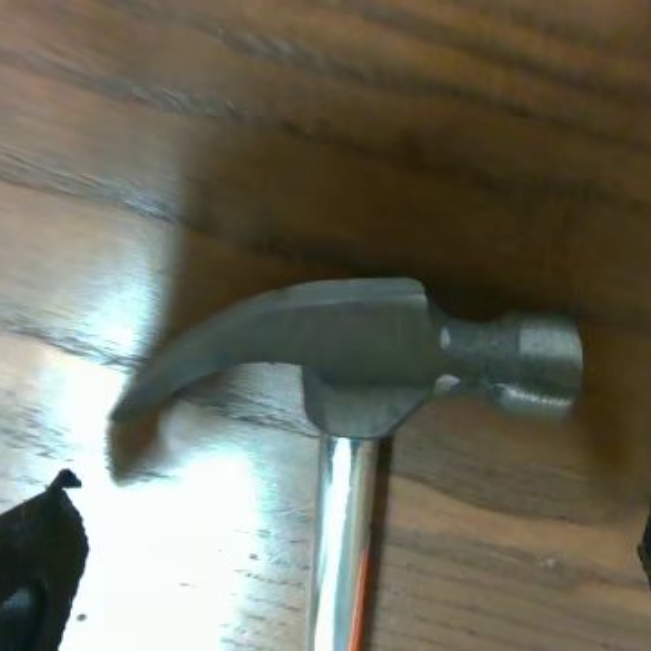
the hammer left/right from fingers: 0.4 cm to the right.
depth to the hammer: 8.4 cm.
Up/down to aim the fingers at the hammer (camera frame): Up.
